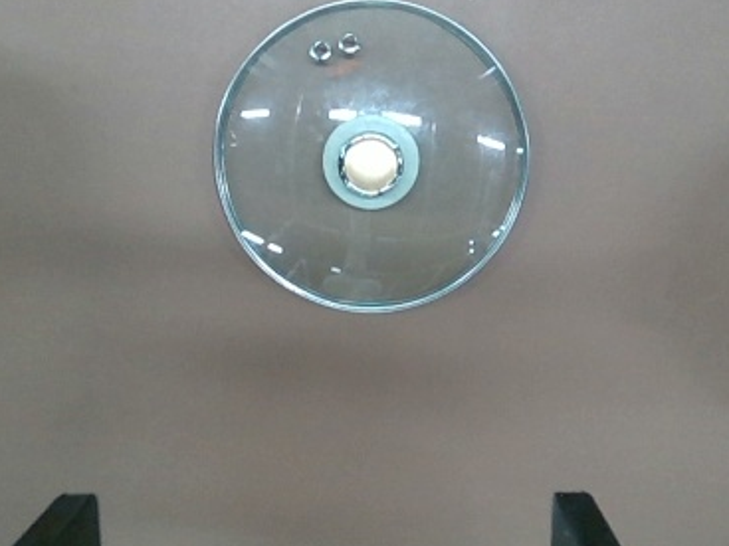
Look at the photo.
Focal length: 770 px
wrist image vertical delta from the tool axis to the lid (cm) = 7.3 up
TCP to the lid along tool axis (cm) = 41.8
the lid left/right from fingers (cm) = 0.6 to the right
